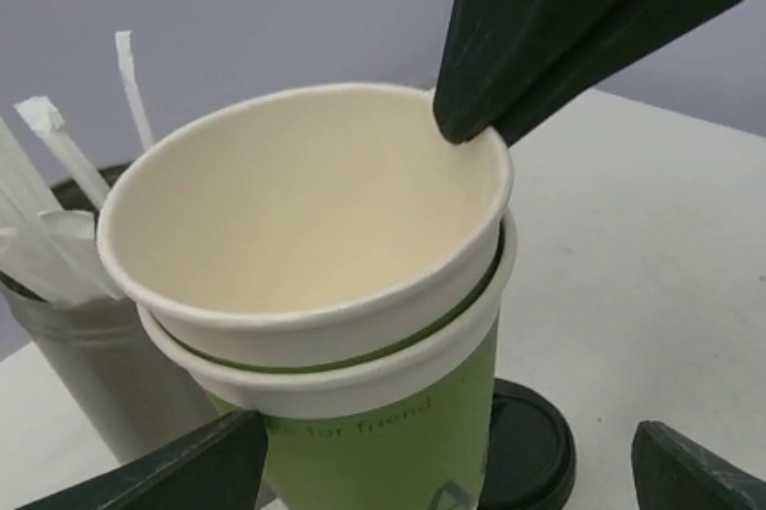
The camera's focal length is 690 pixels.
If this photo were mirrored horizontally, which would appear on the left, the black lid @ [528, 454] or the inner cup @ [305, 207]?
the black lid

From the point of view of a person staring straight into this camera, is the black lid @ [528, 454] toward their left or right?
left

For which would a laser rangefinder at the camera measure a longer light flight time: the outer cup @ [393, 454] or the black lid @ [528, 454]?
the black lid

Would `dist(the outer cup @ [393, 454]) > dist(the black lid @ [528, 454])` evaluate to true, with dist measured from the camera?
no

